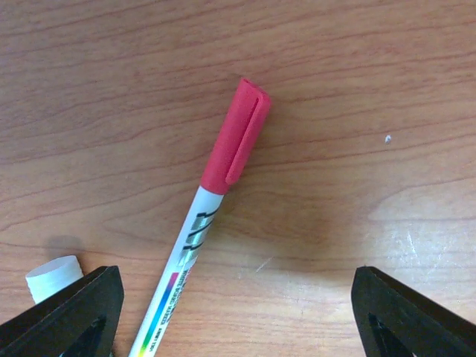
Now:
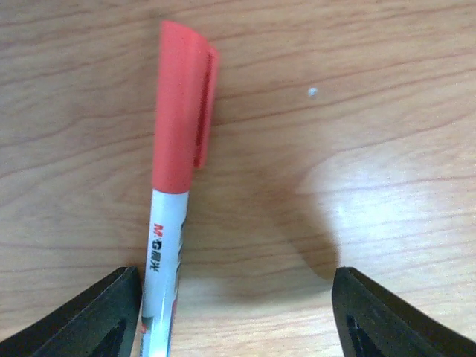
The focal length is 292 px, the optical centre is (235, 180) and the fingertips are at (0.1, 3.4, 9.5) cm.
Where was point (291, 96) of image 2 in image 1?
[368, 141]
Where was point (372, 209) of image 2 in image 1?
[439, 238]
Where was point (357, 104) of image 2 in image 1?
[427, 149]
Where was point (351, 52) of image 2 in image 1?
[422, 109]
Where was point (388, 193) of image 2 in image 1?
[456, 226]
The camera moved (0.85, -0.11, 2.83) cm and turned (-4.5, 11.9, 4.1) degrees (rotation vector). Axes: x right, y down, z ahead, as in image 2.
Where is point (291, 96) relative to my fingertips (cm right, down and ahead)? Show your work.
In image 1: (368, 141)
Lens distortion: small
Corrected for the turn = (368, 141) rotated by (4.5, -11.9, -4.1) degrees = (298, 114)
Shift in y = 114 - 96 = 18 px
Pixels from centre = 114 - 180 = -66 px
Depth = (focal length * move down - pixels from centre * move ahead) / shift = (292 * (-0.11) - (-66) * 2.83) / 18 = (-32.12 - (-186.78)) / 18 = 154.66 / 18 = 8.6 cm
Right of the camera = (x - centre x) * depth / focal length = (291 - 235) * 8.6 / 292 = 1.6 cm
Down from the camera = (y - centre y) * depth / focal length = (96 - 180) * 8.6 / 292 = -2.5 cm
Offset = (right, down, depth) - fingertips = (1.6, -2.5, 8.6) - (0.1, 3.4, 9.5) = (1.5, -5.9, -0.9) cm
Between the fingers? no
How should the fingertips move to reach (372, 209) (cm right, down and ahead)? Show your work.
In image 1: (439, 238)
Lens distortion: small, but the parallax is too slight for a reliable depth
Depth: about 9.4 cm
Right of the camera = (x - centre x) * depth / focal length = (372 - 235) * 9.4 / 292 = 4.4 cm
Down from the camera = (y - centre y) * depth / focal length = (209 - 180) * 9.4 / 292 = 0.9 cm
Offset = (right, down, depth) - fingertips = (4.4, 0.9, 9.4) - (0.1, 3.4, 9.5) = (4.3, -2.5, -0.1) cm
Between the fingers? no
